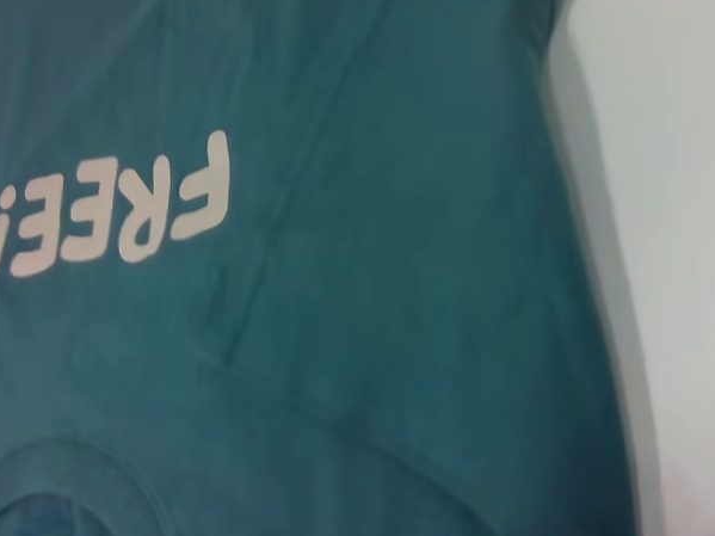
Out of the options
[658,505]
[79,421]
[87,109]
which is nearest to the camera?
[658,505]

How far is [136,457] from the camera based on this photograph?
0.987 feet

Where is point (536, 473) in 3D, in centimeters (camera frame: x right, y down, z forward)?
(5.2, 6.0, 21.1)

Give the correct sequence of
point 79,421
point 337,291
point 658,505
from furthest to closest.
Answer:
point 79,421 > point 337,291 > point 658,505

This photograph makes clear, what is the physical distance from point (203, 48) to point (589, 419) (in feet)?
0.815

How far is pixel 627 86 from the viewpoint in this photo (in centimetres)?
23.1

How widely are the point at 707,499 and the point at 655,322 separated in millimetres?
49

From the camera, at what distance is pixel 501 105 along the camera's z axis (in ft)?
0.820

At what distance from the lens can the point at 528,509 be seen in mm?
209

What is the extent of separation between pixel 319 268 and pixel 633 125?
4.74 inches

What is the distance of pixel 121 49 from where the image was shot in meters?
0.387

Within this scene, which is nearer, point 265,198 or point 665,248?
point 665,248

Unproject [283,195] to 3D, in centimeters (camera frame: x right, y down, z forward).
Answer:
(-3.0, -3.0, 29.6)

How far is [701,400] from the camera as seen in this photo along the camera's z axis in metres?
0.199

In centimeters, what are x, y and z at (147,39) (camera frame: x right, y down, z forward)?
(-10.8, -11.7, 37.6)

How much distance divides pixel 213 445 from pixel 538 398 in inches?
5.14

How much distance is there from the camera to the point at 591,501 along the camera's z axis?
0.204 m

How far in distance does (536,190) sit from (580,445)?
0.266ft

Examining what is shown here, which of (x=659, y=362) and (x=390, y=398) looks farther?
(x=390, y=398)

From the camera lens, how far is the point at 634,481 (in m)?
0.203

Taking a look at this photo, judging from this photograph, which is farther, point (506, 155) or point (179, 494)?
point (179, 494)

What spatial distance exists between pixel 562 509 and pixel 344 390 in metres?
0.084

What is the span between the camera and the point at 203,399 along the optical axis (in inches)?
11.41
